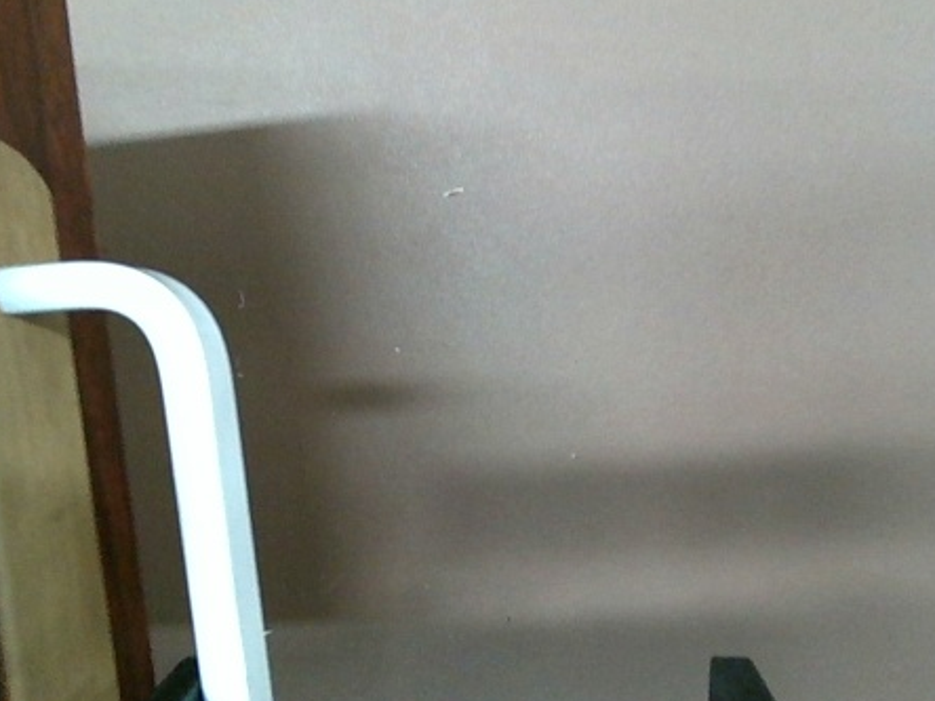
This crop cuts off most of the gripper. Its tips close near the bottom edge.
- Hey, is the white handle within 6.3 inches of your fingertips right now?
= yes
